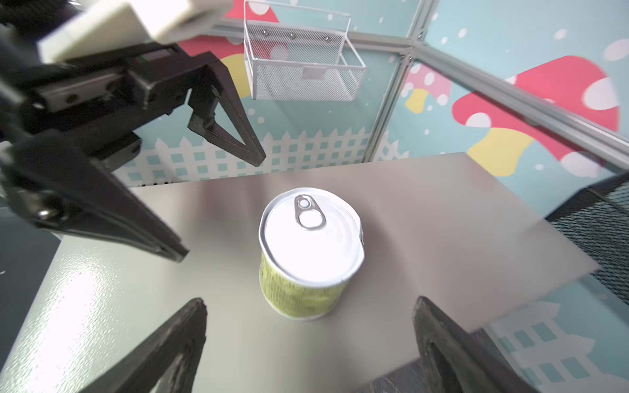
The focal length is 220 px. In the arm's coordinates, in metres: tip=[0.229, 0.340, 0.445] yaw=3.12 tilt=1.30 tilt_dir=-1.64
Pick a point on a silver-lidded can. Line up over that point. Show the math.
Silver-lidded can: at (311, 231)
Spot straight below the gripper: (285, 362)
Error right in the picture: about 0.008 m
Error up in the picture: about 0.059 m
Picture right, in the arm's axes = (cos(yaw), sin(yaw)) = (cos(3.12), sin(3.12)) = (-1.000, 0.022)
Picture up, in the arm's axes = (-sin(yaw), cos(yaw)) = (-0.022, -1.000)
Move = error right * picture right + error up * picture up = 0.008 * (-1.000, 0.022) + 0.059 * (-0.022, -1.000) = (-0.009, -0.059) m
New position = tip + move = (0.229, 0.340) + (-0.009, -0.059) = (0.220, 0.281) m
Distance to move = sqrt((-0.009)^2 + (-0.059)^2) = 0.060 m
Lined up before the move (within 0.02 m)? 0.060 >= 0.02, so no
